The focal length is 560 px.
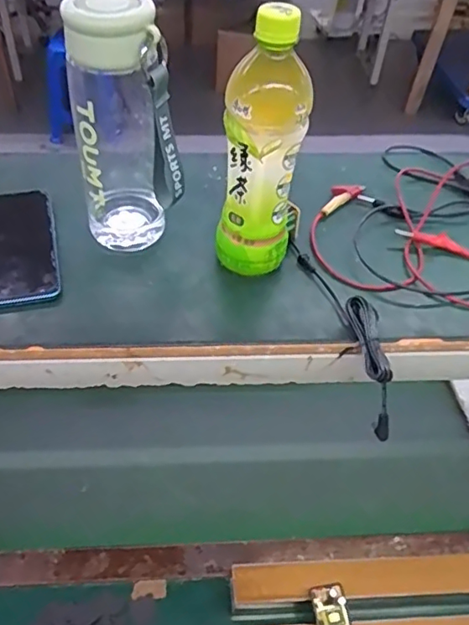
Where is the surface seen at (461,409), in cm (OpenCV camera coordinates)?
(41.0, 17.7, 101.8)

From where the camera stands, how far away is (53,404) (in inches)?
36.26

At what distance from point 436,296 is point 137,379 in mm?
290

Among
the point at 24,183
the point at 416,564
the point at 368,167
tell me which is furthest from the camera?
the point at 416,564

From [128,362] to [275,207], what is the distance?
18.5 centimetres

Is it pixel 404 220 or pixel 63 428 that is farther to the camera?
pixel 63 428

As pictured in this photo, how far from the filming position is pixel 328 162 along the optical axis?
679mm

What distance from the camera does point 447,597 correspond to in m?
0.74

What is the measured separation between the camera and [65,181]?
0.61 metres

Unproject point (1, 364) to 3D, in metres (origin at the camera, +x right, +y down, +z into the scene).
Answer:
(-0.203, 0.046, 0.474)

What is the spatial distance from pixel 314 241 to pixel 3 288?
307mm

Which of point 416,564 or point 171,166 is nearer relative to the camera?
point 171,166

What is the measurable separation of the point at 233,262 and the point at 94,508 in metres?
0.53

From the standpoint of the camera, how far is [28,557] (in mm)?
774

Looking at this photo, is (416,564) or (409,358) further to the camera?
(416,564)

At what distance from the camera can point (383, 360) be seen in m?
0.48

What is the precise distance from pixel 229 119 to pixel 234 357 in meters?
0.19

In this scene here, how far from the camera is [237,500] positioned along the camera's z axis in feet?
2.94

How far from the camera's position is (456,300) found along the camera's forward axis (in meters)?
0.54

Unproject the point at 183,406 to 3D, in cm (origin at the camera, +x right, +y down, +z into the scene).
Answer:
(-8.9, 16.5, 95.5)

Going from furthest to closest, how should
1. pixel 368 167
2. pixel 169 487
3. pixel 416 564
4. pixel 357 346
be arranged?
1. pixel 169 487
2. pixel 416 564
3. pixel 368 167
4. pixel 357 346

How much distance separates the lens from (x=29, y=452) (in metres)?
0.90

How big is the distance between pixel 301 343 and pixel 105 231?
235 mm
